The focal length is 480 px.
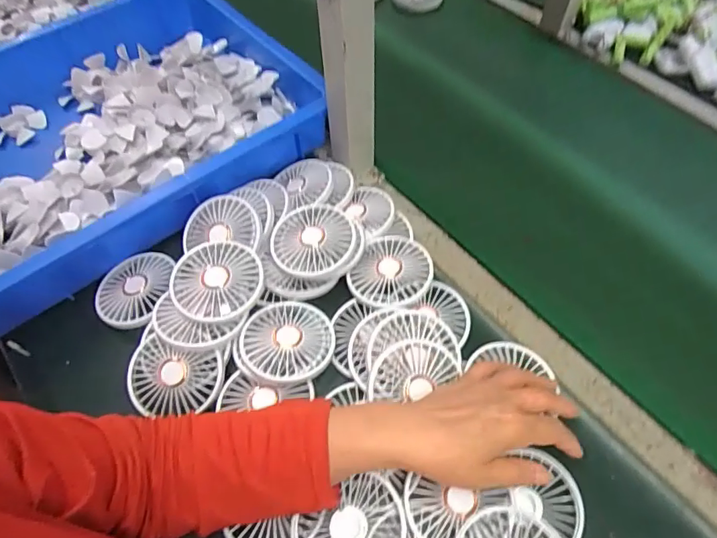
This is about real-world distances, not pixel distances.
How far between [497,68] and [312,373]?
61.7cm

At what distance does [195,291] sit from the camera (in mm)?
464

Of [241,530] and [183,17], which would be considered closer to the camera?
[241,530]

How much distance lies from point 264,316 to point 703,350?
17.50 inches

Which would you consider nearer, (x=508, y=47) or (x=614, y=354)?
(x=614, y=354)

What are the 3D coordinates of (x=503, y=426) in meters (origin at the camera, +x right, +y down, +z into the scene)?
(0.107, 0.116, 0.350)

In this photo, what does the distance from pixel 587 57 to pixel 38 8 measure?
856 millimetres

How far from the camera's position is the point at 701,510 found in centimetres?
39.0

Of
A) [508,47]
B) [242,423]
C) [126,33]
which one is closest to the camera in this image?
[242,423]

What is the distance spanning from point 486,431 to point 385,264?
0.664 feet

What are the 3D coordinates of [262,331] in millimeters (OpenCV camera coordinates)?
(-92, 60, 457)

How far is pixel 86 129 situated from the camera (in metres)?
0.581

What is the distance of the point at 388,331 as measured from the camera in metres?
0.436

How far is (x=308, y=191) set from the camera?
1.831 feet

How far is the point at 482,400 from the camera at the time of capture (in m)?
0.372

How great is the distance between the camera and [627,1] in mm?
739

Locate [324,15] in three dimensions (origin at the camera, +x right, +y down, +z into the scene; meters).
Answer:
(-0.032, -0.241, 0.454)

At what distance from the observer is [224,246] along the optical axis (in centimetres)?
49.0

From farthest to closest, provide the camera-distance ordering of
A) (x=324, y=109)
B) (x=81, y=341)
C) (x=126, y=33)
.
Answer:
(x=126, y=33) → (x=324, y=109) → (x=81, y=341)

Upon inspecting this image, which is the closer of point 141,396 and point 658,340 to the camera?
point 141,396

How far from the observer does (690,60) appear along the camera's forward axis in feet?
2.258

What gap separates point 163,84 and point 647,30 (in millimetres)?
716

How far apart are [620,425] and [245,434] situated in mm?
331
